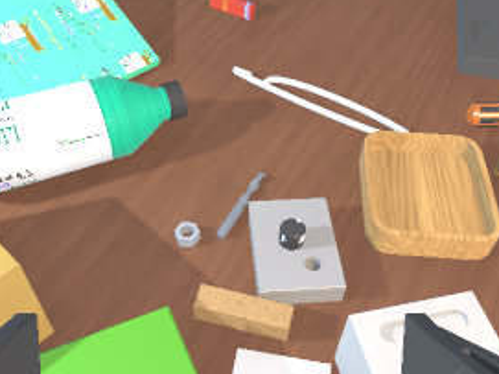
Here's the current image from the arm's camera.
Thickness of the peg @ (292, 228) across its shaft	1.7 cm
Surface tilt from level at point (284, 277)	0°
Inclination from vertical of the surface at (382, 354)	90°
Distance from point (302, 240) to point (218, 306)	7.4 cm
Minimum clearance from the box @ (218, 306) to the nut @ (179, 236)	4.2 cm
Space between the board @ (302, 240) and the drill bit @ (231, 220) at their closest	0.5 cm
